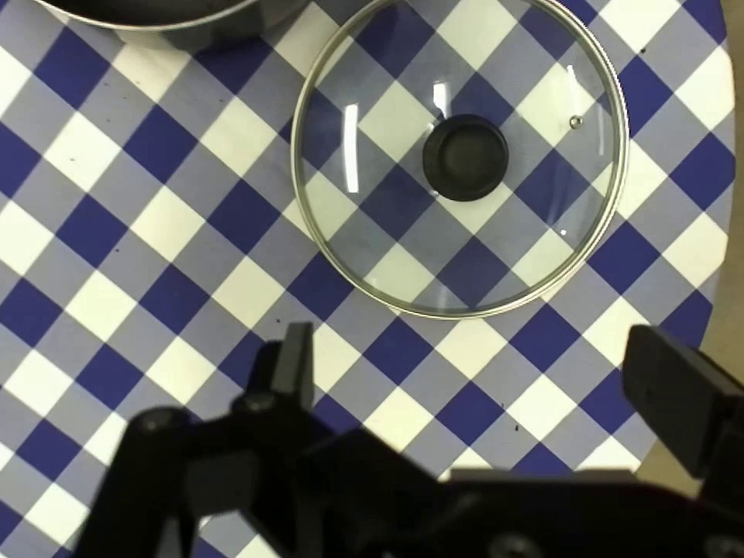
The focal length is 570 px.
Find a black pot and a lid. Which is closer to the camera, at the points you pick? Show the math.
Black pot: pixel (201, 24), depth ≈ 31.1 cm
Lid: pixel (460, 138), depth ≈ 37.5 cm
Compare the depths: 31.1 < 37.5
Closer: black pot
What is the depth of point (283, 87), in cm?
41.5
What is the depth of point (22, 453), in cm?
47.6
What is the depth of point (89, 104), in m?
0.418
